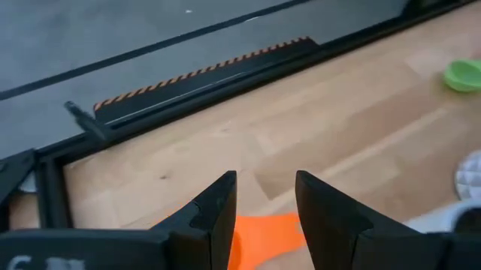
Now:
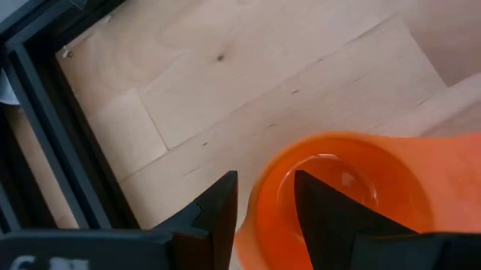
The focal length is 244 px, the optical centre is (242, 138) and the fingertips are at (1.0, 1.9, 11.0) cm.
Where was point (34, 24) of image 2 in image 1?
[66, 150]
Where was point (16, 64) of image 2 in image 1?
[43, 169]
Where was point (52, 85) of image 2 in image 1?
[60, 183]
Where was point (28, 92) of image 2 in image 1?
[45, 186]
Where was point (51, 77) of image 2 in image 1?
[60, 178]
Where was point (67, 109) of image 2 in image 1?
[63, 197]
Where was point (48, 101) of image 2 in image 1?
[56, 191]
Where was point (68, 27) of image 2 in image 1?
[80, 153]
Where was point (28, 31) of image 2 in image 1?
[59, 153]
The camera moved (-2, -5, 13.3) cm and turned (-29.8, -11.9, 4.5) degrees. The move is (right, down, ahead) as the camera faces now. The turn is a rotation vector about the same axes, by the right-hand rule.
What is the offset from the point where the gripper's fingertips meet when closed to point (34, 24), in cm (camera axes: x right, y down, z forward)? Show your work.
Same point in image 1: (66, 150)
Lens distortion: small
Without the rotation = (66, 150) rotated by (29.8, 11.9, -4.5) degrees = (118, 33)
Disparity in x = 118 - 34 = 84 px
Pixels from centre = 118 - 242 = -124 px
Depth = (focal length * move right - pixels from centre * move ahead) / disparity = (244 * (-2) - (-124) * 13.3) / 84 = (-488 - (-1649.2)) / 84 = 1161.2 / 84 = 13.8 cm
Right of the camera = (x - centre x) * depth / focal length = (34 - 242) * 13.8 / 244 = -11.8 cm
Down from the camera = (y - centre y) * depth / focal length = (24 - 138) * 13.8 / 244 = -6.4 cm
From the fingertips = (right, down, depth) - fingertips = (-11.8, -6.4, 13.8) - (1.0, 1.9, 11.0) = (-12.8, -8.3, 2.8) cm
If I closed now, would that point be between the fingertips? no
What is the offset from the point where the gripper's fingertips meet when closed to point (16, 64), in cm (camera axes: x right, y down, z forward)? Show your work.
Same point in image 1: (43, 169)
Lens distortion: small
Without the rotation = (43, 169) rotated by (29.8, 11.9, -4.5) degrees = (106, 54)
Disparity in x = 106 - 16 = 90 px
Pixels from centre = 106 - 242 = -136 px
Depth = (focal length * move right - pixels from centre * move ahead) / disparity = (244 * (-2) - (-136) * 13.3) / 90 = (-488 - (-1808.8)) / 90 = 1320.8 / 90 = 14.7 cm
Right of the camera ~ -13.8 cm
Down from the camera ~ -4.5 cm
From the fingertips = (right, down, depth) - fingertips = (-13.8, -4.5, 14.7) - (1.0, 1.9, 11.0) = (-14.8, -6.4, 3.7) cm
If I closed now, would that point be between the fingertips? no
